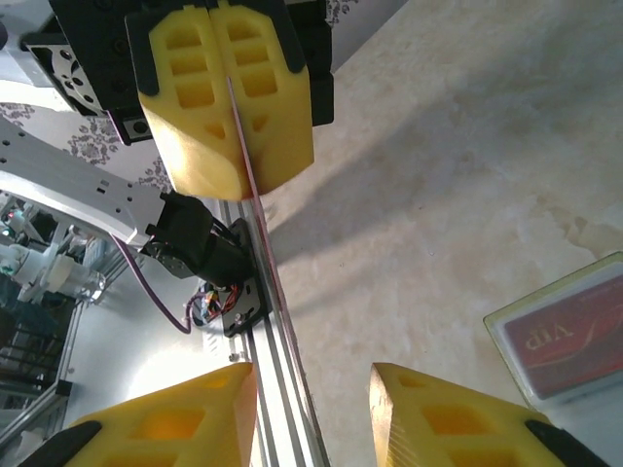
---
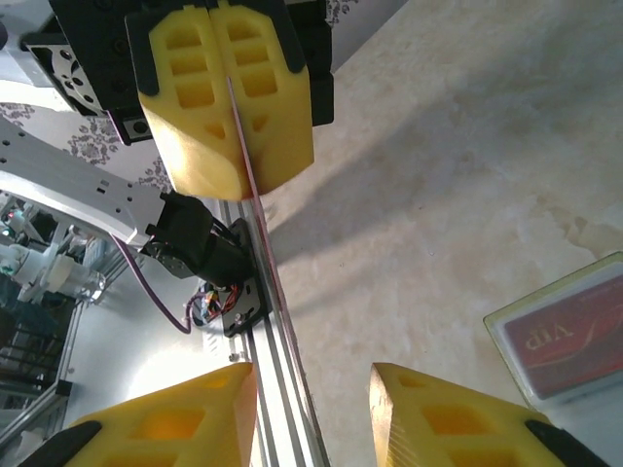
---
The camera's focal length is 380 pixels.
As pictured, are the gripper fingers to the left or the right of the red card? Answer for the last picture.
Left
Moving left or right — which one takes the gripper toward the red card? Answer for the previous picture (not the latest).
Right
